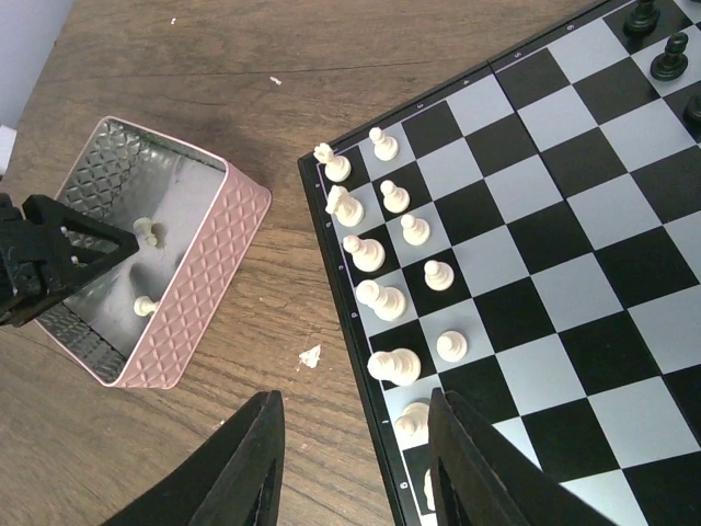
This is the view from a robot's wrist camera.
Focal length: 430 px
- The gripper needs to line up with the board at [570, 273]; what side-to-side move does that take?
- right 10.9 centimetres
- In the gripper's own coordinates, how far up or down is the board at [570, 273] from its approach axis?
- down 2.4 centimetres
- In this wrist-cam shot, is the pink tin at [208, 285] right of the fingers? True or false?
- false
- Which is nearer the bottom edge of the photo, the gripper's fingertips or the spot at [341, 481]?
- the spot at [341, 481]
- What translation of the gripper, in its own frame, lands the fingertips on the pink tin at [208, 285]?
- left 10.4 centimetres; down 7.2 centimetres; forward 19.6 centimetres
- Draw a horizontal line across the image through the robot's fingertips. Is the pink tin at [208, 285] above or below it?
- above
